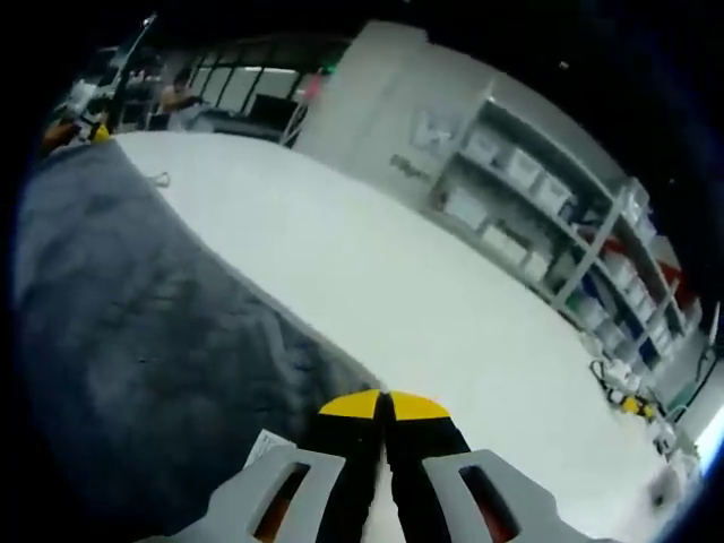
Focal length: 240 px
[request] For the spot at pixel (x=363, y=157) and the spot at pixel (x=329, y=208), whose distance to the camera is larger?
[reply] spot at pixel (x=363, y=157)
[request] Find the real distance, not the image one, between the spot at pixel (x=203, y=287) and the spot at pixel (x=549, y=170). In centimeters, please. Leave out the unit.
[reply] 278
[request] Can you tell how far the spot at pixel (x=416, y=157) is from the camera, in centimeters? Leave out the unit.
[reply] 224
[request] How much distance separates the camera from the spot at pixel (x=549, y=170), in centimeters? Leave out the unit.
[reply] 182
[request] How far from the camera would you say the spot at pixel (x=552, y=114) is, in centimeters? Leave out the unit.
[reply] 160
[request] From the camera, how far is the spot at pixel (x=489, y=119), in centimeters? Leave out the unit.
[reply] 173
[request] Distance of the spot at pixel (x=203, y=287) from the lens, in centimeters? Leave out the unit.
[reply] 12
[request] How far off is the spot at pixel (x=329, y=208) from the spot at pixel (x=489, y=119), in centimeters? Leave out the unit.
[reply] 228
